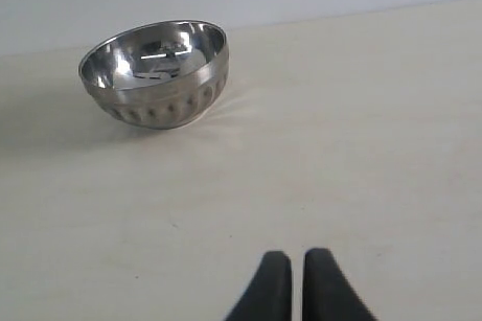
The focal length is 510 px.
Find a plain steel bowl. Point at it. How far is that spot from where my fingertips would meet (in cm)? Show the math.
Where the fingertips would meet: at (296, 287), depth ≈ 12.0 cm
Plain steel bowl: at (150, 87), depth ≈ 42.2 cm
Forward = object depth − fingertip depth = 42.2 − 12.0 = 30.2 cm
Right of the fingertips ≈ -12.1 cm
Down from the fingertips ≈ -8.4 cm
Distance = √(forward² + right² + down²) = √(30.2² + (-12.1)² + (-8.4)²) = 33.6 cm
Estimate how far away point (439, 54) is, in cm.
55.0
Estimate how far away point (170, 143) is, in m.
0.48
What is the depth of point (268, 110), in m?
0.50
